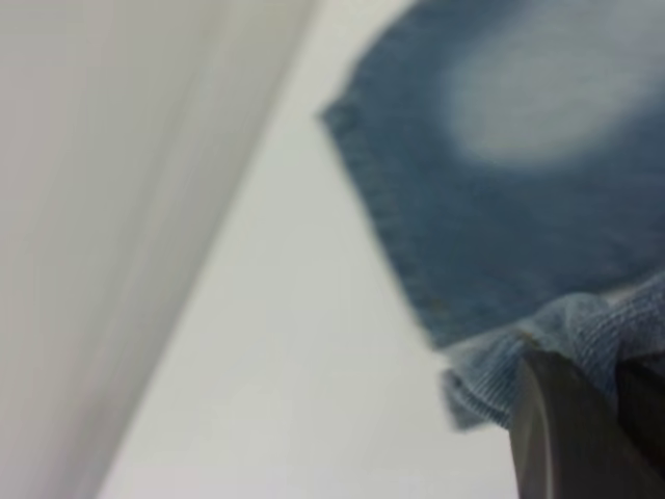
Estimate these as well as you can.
Input: Who is nearer to the camera, the surface at (99, 440) or the surface at (620, 442)?
Output: the surface at (620, 442)
Input: distance from camera to the surface at (649, 418)?
Output: 0.100 metres
Input: Say whether the surface at (176, 76) is located less than 0.8 metres from the camera that shot this. (yes/no)
Output: yes
Input: What distance is the surface at (319, 163) from the camera at?
Output: 0.440 metres
Input: What depth does the camera see the surface at (310, 271) at?
Output: 0.429 metres
Input: How far is it from the surface at (319, 163) over to the surface at (649, 418)?
Output: 0.357 metres
Input: Less than 0.78 metres between the lens and the surface at (111, 93)? (yes/no)
Output: yes
